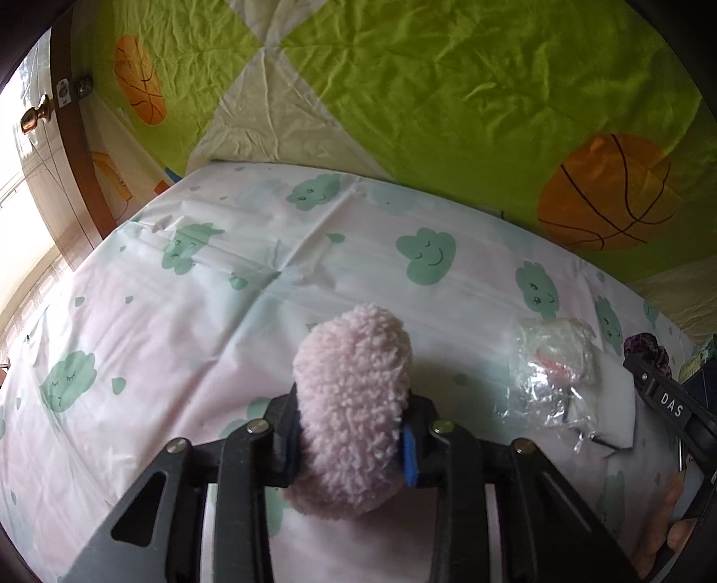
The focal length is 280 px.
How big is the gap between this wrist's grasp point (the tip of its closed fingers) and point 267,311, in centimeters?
6.1

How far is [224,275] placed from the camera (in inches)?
6.55

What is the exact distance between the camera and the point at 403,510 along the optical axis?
0.093 m

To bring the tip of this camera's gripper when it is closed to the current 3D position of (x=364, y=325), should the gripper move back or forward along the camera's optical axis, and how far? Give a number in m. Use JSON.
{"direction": "back", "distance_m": 0.030}

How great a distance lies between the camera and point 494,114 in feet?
0.458

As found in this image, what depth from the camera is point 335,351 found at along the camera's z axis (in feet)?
0.315

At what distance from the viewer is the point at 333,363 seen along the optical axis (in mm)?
94

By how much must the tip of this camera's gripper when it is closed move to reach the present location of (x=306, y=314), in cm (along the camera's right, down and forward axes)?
(-2.4, -3.1, 2.2)

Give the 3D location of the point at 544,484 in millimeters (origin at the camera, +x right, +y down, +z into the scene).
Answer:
(54, 50, 50)

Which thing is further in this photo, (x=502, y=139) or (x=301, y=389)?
(x=502, y=139)

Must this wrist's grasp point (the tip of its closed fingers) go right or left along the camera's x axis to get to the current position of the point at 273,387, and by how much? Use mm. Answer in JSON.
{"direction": "left", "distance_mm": 37}

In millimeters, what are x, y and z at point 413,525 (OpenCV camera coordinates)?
(27, 94, 88)

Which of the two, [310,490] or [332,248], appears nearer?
[310,490]

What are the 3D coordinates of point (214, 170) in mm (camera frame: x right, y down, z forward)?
(-166, -166, 275)

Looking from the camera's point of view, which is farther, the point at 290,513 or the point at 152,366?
the point at 152,366

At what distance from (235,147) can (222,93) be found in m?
0.076

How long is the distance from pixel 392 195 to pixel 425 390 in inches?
7.21

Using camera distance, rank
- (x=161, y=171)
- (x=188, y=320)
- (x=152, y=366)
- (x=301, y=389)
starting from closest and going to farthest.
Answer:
(x=301, y=389), (x=152, y=366), (x=188, y=320), (x=161, y=171)

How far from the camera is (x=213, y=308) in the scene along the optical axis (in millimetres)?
150

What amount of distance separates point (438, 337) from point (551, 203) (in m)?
0.166

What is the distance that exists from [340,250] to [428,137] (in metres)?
0.117

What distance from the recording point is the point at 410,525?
0.088m

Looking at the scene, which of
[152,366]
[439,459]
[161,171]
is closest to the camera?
[439,459]

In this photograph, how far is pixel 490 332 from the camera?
0.155m

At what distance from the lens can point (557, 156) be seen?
139mm

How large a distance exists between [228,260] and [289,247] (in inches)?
1.74

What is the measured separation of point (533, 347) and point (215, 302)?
18.5 cm
